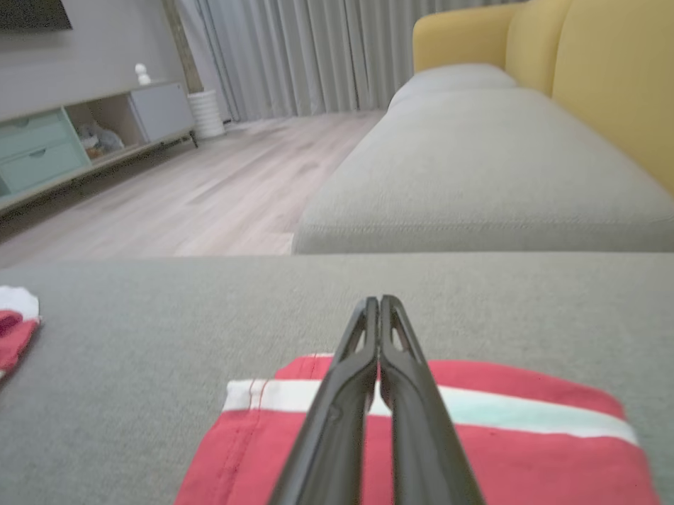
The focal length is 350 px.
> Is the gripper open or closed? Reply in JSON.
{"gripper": "closed"}
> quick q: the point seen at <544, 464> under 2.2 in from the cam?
No
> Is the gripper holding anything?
No, the gripper isn't holding anything; its tips are together above the striped cloth.
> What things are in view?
Sofa, red and white cloth, cabinet, curtains, plant pot, floor, gripper
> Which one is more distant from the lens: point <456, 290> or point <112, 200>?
Point <112, 200>
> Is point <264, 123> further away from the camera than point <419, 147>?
Yes
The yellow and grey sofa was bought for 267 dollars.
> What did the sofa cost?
267 dollars
